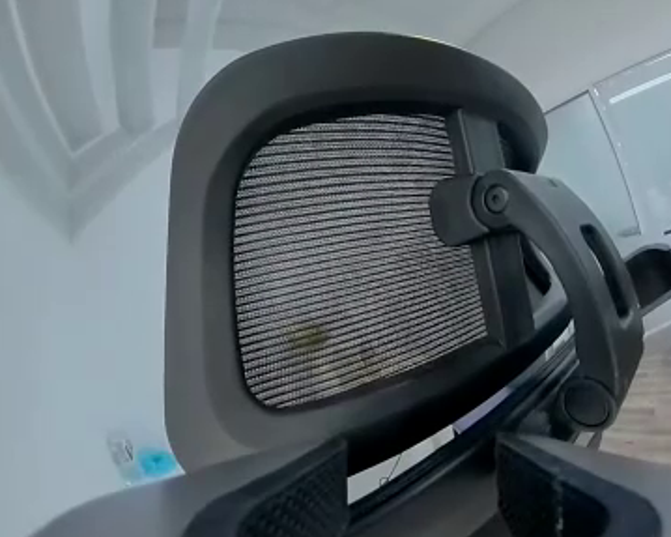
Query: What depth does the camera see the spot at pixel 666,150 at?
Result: 112.6 cm
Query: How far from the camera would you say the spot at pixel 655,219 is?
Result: 129.8 cm
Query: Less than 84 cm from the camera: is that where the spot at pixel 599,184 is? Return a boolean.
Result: False
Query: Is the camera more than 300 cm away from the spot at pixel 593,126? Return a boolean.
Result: False
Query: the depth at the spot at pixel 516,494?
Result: 5.7 cm
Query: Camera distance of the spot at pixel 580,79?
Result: 153.7 cm
